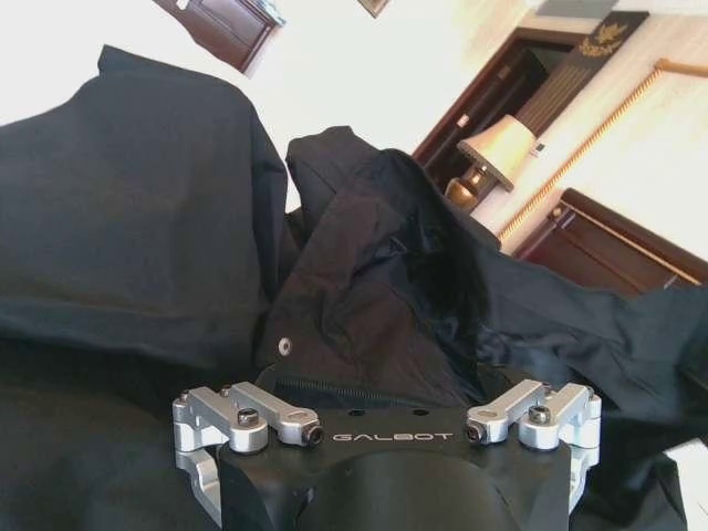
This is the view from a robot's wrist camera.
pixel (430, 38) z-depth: 3.47 m.
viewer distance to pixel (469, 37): 3.54 m.
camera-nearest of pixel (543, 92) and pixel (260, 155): Pixel (260, 155).
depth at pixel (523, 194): 2.67 m.
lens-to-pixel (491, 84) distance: 3.66 m.
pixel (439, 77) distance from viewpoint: 3.65 m.
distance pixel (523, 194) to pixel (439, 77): 1.55 m.
